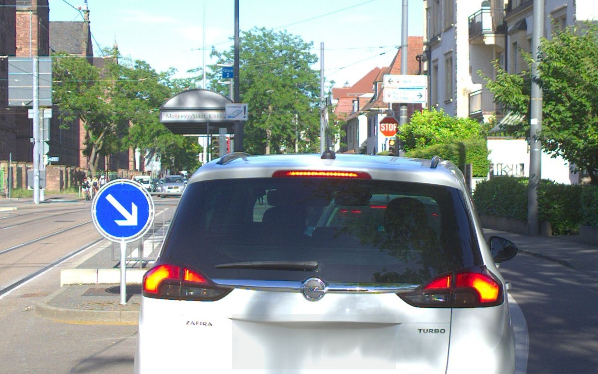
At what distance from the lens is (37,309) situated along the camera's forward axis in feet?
51.2

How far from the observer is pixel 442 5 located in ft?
248

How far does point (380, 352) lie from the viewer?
249 inches

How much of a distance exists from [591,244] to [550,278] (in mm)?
8590

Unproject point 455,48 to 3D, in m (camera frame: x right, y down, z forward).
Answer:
(7.79, -6.84, 71.28)

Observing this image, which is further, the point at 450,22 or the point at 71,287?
the point at 450,22

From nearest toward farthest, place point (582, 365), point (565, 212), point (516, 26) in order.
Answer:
1. point (582, 365)
2. point (565, 212)
3. point (516, 26)

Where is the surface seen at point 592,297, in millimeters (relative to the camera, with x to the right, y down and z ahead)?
(3860, 1437, 18719)

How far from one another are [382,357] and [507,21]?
201ft

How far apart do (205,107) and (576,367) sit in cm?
2022

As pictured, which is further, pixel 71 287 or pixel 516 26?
pixel 516 26

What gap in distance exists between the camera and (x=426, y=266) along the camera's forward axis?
245 inches

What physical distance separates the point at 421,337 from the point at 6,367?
581 centimetres

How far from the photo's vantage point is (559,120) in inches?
1378

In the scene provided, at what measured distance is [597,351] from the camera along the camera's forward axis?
13.0 meters

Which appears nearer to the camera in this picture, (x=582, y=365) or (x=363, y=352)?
(x=363, y=352)

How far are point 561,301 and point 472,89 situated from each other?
49.5 meters

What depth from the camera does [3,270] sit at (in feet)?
73.4

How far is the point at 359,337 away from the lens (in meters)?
6.29

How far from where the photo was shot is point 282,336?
6379mm

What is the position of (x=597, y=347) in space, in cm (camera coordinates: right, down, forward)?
(278, 148, 1327)

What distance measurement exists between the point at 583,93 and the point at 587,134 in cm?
101

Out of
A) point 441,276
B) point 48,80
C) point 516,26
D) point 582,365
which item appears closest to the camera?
point 441,276
